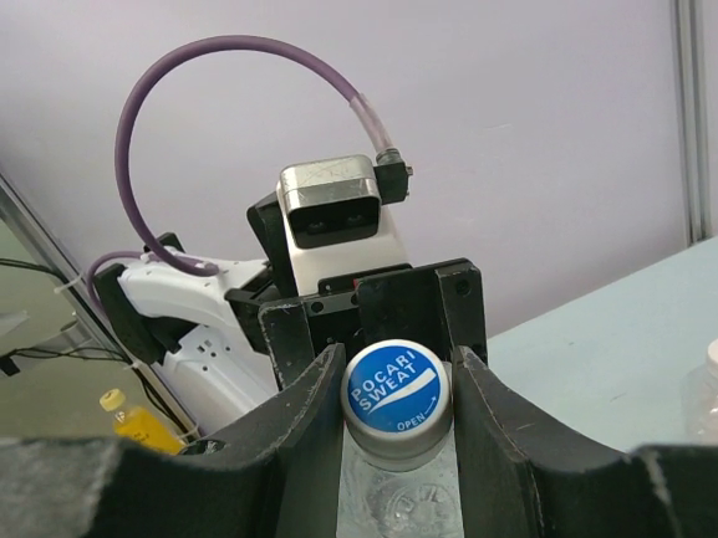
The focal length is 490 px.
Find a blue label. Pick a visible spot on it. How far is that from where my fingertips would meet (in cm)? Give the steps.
Where the fingertips would meet: pixel (399, 356), depth ≈ 14.9 cm
Blue label: pixel (393, 384), depth ≈ 12.8 cm
Ahead = object depth - fingertip depth = 12.8 - 14.9 = -2.1 cm
Right of the fingertips ≈ -0.1 cm
Down from the fingertips ≈ 0.5 cm
Straight-line distance = √(ahead² + right² + down²) = √((-2.1)² + (-0.1)² + 0.5²) = 2.2 cm
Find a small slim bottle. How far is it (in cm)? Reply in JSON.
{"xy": [137, 423], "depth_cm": 71.3}
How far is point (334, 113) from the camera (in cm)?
71.1
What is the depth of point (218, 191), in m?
0.72
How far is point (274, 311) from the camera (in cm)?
22.8
